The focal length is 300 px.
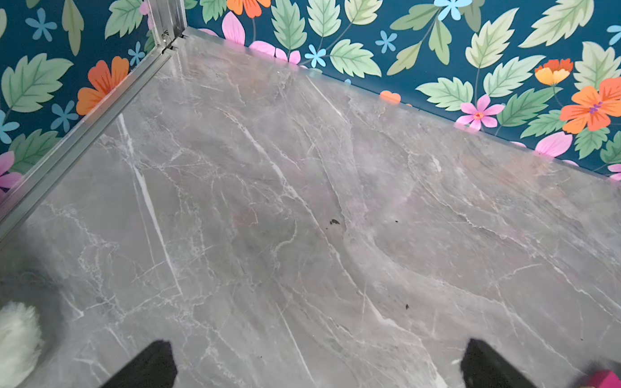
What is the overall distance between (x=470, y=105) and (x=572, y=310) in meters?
0.265

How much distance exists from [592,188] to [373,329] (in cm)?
39.2

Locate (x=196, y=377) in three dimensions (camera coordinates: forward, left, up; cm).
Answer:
(23.3, 8.4, -12.7)

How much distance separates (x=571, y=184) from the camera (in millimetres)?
404

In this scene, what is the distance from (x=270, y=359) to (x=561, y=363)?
272 millimetres

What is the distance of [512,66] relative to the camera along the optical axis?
370 millimetres

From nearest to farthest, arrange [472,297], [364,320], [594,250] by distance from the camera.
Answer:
[364,320] < [472,297] < [594,250]

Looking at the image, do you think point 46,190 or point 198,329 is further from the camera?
point 46,190

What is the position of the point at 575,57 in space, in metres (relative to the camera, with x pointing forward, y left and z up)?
(0.341, -0.319, 0.154)

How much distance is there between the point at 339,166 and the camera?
0.357 m

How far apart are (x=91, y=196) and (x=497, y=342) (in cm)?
40.0

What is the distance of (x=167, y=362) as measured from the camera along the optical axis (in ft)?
0.313

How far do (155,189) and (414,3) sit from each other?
0.353 metres

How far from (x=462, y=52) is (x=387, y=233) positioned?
0.247 m

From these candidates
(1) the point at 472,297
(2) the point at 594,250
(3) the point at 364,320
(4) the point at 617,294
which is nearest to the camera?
(3) the point at 364,320

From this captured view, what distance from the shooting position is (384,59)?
414 mm

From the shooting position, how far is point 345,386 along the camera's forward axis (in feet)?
0.800

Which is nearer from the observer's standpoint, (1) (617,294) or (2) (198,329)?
(2) (198,329)

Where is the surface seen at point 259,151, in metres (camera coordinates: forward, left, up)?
(0.349, 0.057, 0.046)

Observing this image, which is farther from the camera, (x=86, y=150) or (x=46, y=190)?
(x=86, y=150)

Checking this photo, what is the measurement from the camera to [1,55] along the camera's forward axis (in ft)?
0.929

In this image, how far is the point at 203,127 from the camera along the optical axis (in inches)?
13.97

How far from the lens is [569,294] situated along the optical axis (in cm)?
31.7
